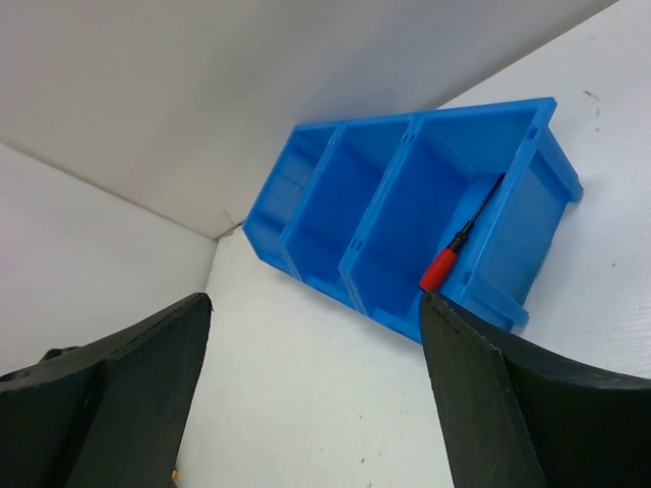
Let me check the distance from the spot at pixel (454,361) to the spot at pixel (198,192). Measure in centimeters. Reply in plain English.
~84.9 cm
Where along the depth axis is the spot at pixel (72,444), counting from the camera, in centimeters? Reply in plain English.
Looks like 6.9 cm.
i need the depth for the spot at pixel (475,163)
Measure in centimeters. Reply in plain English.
Maybe 46.5 cm.
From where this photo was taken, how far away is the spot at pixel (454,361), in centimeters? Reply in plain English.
It's 10.7 cm away.
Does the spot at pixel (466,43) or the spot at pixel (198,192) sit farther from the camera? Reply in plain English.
The spot at pixel (198,192) is further away.
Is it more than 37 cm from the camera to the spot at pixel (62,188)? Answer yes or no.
yes
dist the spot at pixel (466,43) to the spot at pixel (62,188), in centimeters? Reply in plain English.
My estimate is 80.9 cm.
